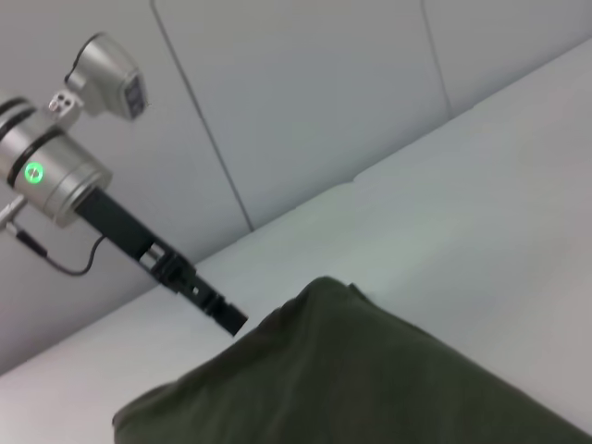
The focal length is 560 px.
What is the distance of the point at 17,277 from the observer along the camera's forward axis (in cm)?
69.4

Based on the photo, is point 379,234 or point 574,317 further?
point 379,234

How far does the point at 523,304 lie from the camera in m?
0.404

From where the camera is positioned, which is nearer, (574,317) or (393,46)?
(574,317)

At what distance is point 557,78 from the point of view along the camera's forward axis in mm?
880

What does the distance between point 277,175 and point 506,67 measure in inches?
17.77

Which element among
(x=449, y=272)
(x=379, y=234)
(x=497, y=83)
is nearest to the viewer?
(x=449, y=272)

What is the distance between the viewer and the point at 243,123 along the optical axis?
779 mm

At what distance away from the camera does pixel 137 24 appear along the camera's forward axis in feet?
2.315

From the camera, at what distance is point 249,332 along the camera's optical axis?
482 mm

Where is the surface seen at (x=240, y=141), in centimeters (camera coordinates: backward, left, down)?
(-78.1, 8.6, -11.5)

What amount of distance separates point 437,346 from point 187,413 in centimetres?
18.8

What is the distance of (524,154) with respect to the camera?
2.168ft

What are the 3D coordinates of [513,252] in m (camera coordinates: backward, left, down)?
(-0.474, -0.178, 0.023)

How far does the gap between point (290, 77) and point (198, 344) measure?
42.1 cm

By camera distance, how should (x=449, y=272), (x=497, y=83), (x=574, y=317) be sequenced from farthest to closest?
(x=497, y=83), (x=449, y=272), (x=574, y=317)

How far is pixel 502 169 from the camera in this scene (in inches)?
25.41

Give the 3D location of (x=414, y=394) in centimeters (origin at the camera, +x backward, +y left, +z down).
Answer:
(-36.2, -7.3, 10.9)

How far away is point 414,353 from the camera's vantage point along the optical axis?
1.309 feet

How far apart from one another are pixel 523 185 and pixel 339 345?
28.6cm

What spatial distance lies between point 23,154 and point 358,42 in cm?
55.8

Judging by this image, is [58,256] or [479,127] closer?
[58,256]

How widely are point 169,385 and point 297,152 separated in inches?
17.47
